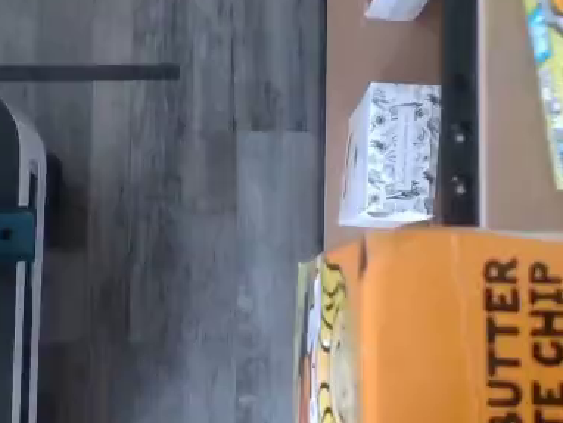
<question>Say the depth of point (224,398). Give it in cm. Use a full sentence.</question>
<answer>The camera is separated from point (224,398) by 100.7 cm.</answer>
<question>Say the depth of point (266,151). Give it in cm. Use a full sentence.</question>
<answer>The camera is separated from point (266,151) by 103.7 cm.</answer>
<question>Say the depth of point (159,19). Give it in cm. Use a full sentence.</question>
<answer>The camera is separated from point (159,19) by 104.9 cm.</answer>
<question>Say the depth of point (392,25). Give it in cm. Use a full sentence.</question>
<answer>The camera is separated from point (392,25) by 97.5 cm.</answer>
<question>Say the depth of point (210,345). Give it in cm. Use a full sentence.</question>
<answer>The camera is separated from point (210,345) by 101.2 cm.</answer>
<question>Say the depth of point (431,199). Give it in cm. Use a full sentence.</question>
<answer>The camera is separated from point (431,199) by 78.3 cm.</answer>
